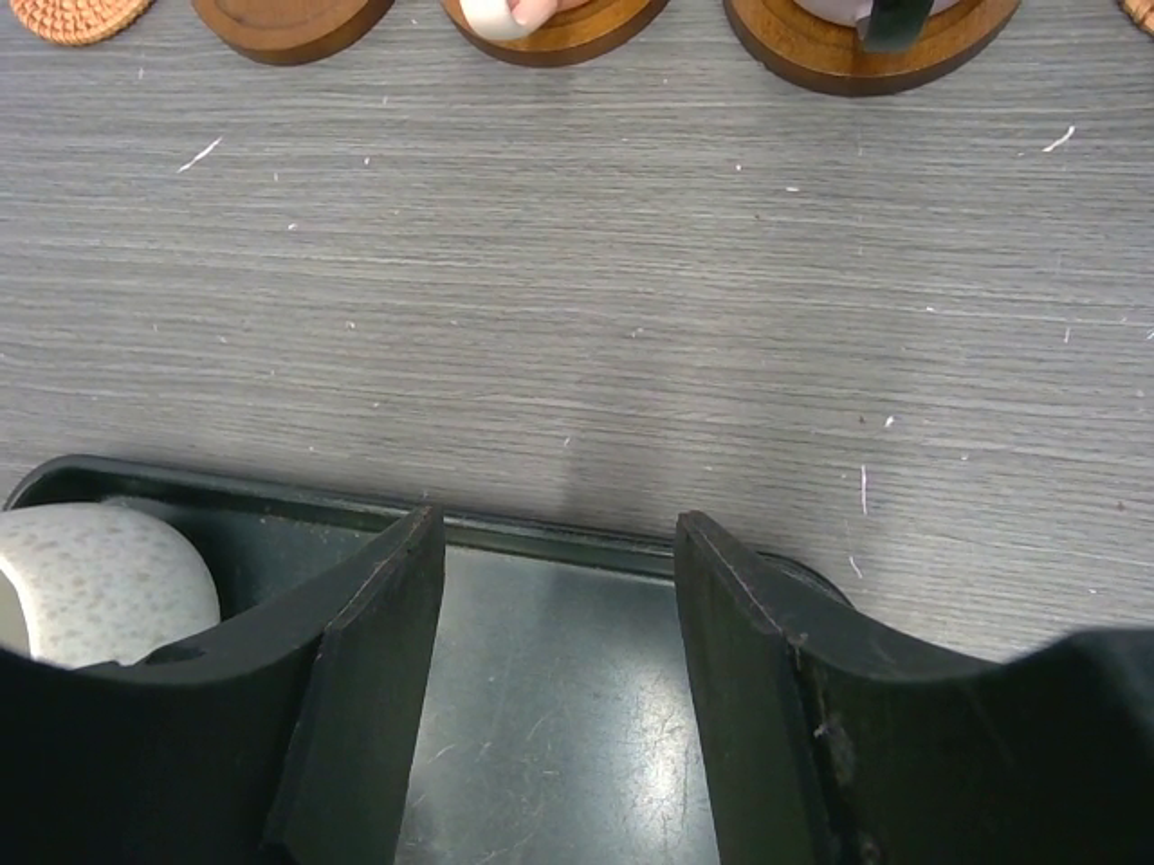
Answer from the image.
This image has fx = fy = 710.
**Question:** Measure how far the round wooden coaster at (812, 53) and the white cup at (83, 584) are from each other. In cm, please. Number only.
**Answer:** 30.3

